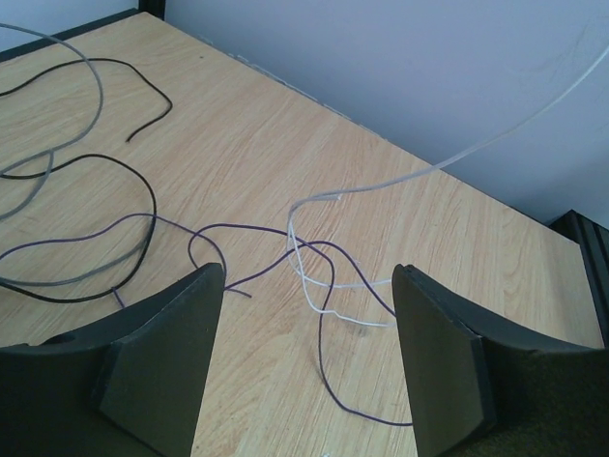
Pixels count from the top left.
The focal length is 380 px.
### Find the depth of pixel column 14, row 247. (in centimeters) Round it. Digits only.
27

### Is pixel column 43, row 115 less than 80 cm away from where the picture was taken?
Yes

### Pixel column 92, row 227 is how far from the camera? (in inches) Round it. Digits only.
12

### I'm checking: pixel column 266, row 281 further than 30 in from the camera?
No

